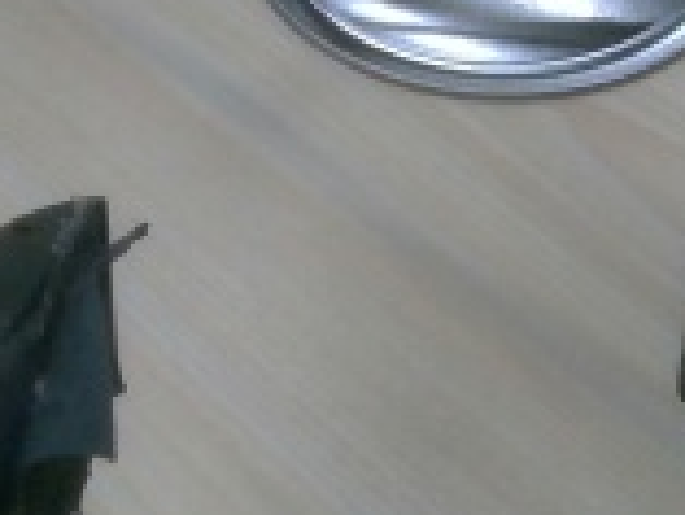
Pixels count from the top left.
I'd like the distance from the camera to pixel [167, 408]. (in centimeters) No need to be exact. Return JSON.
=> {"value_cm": 20}
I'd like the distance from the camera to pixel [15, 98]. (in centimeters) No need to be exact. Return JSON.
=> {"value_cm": 25}
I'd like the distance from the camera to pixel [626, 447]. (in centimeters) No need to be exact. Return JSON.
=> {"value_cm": 19}
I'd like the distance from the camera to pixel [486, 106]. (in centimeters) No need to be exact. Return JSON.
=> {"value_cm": 24}
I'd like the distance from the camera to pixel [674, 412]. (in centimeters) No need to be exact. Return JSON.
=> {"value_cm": 20}
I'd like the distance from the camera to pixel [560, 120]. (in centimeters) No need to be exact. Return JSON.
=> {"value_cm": 24}
